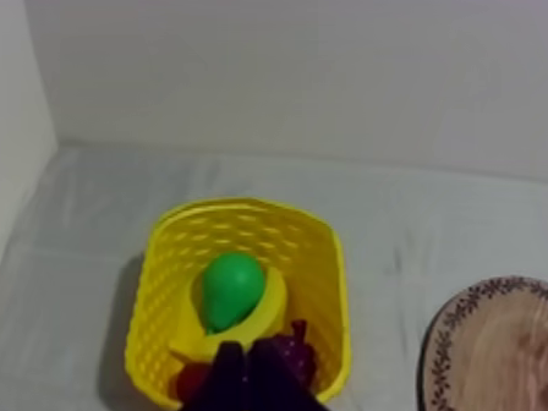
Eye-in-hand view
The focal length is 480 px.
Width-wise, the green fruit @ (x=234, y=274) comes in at 6.1 cm.
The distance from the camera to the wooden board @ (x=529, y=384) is 44.1 cm.
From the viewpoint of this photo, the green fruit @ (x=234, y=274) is 48.5 cm away.
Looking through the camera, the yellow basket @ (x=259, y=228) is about 50.5 cm away.
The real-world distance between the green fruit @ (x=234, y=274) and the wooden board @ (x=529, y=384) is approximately 36.2 cm.
